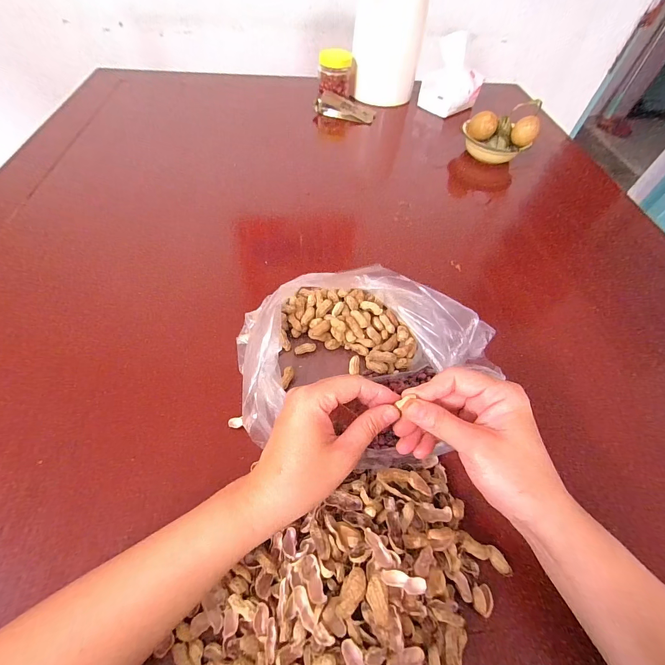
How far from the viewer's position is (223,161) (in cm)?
81.6

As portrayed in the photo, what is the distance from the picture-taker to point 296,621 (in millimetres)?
213

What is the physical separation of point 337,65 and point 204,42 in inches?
29.35

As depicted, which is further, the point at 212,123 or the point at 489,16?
the point at 489,16

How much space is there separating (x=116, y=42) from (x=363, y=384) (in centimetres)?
154.7

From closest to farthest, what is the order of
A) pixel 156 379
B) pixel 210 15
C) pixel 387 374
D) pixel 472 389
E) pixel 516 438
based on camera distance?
1. pixel 516 438
2. pixel 472 389
3. pixel 387 374
4. pixel 156 379
5. pixel 210 15

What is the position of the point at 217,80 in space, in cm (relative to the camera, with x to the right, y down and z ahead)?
(-30.1, -65.9, 82.4)

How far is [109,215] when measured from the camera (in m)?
0.630

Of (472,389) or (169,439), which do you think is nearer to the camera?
(472,389)

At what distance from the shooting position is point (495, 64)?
4.134 feet

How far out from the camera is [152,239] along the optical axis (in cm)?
69.5

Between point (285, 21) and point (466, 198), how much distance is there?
3.306ft

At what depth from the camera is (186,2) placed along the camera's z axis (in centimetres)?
105.0

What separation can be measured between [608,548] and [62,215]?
802mm

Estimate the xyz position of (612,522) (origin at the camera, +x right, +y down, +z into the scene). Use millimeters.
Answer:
(531, 360, 596)

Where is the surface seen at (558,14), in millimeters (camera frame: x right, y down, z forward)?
(791, -1111, 1098)

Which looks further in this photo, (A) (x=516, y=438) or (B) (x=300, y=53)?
(B) (x=300, y=53)

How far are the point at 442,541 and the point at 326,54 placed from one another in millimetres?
919

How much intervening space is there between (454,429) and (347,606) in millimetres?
134

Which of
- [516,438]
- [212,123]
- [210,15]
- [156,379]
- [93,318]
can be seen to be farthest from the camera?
[210,15]

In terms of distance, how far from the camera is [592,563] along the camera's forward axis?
0.197 meters

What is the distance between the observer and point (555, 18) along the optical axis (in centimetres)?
110.8

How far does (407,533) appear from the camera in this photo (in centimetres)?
24.1
